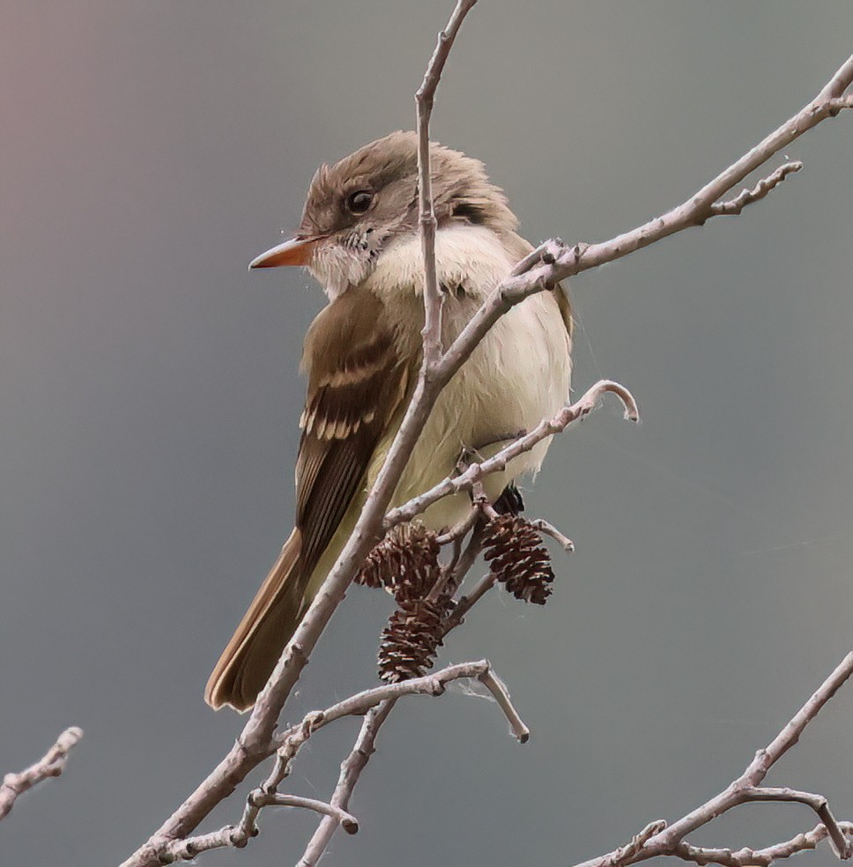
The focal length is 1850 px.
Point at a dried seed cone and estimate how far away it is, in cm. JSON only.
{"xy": [518, 559], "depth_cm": 36.5}
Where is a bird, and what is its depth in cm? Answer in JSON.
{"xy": [389, 360], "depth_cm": 42.6}
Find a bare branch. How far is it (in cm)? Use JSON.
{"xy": [515, 450], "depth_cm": 32.4}
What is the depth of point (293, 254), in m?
0.46
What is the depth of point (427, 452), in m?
0.42
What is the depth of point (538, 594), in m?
0.36
